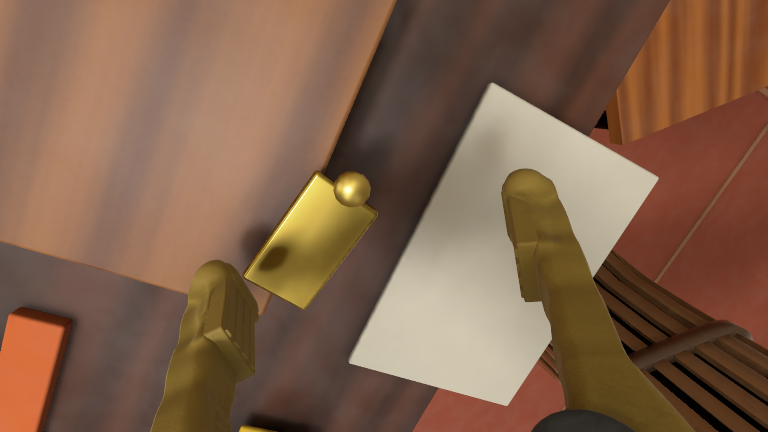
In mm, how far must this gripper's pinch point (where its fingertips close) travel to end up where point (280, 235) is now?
44

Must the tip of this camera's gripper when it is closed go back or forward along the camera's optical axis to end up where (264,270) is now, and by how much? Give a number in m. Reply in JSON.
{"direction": "forward", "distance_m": 0.021}

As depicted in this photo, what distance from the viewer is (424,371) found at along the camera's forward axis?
0.276 meters

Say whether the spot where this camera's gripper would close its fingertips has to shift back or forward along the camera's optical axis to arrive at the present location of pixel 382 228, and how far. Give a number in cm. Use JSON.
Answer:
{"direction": "forward", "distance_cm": 10.3}

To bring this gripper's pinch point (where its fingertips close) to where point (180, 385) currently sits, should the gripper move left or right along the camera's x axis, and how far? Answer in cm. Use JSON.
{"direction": "left", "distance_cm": 4.6}

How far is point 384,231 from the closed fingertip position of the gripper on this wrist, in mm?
105

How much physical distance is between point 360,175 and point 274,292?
2.65 inches

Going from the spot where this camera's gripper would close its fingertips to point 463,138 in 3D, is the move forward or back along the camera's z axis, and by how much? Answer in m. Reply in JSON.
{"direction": "forward", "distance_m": 0.087}

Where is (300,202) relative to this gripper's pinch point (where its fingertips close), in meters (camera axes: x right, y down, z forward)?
(-0.031, -0.017, 0.014)

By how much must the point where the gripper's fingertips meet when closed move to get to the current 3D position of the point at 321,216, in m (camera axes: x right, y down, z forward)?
(-0.022, -0.011, 0.017)

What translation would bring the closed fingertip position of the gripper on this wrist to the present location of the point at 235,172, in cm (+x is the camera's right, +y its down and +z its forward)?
(-5.8, -3.0, 1.4)

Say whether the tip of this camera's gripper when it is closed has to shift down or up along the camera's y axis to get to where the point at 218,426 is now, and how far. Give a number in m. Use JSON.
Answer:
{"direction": "down", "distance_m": 0.039}

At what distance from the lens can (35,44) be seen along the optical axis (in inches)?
4.88

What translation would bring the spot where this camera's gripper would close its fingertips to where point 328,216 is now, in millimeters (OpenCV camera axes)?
(-19, -11, 18)

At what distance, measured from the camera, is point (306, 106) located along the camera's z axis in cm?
14.5

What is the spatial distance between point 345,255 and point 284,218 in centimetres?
3.2

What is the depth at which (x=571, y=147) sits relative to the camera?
23.4cm

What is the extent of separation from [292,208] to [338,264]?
0.033 metres

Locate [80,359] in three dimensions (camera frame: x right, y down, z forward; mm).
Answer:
(-204, 97, 236)

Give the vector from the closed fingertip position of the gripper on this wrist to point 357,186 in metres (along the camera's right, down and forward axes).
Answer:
(-0.006, -0.024, 0.011)
